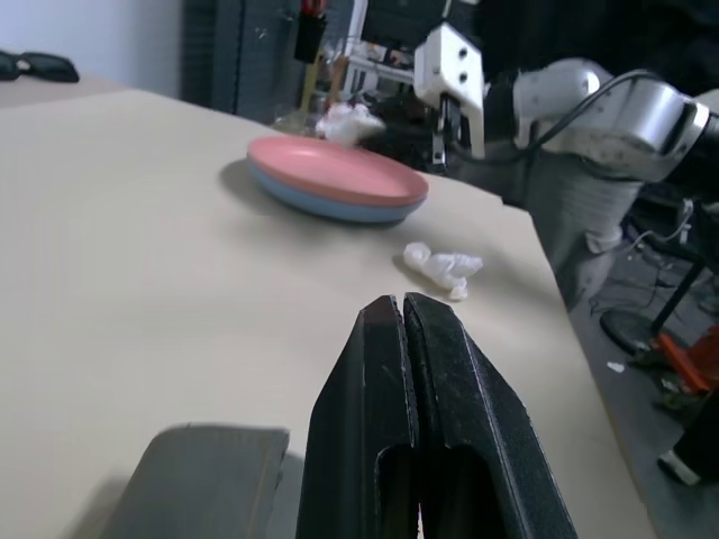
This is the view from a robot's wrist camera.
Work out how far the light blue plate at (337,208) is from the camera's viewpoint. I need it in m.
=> That's 0.40 m.
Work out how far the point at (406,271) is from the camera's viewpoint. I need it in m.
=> That's 0.37 m.
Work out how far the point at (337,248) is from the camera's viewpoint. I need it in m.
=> That's 0.37 m.
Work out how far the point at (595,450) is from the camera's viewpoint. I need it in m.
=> That's 0.25 m.
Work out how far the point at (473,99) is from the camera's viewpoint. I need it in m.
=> That's 0.33 m.
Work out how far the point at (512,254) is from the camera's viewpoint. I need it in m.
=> That's 0.46 m.
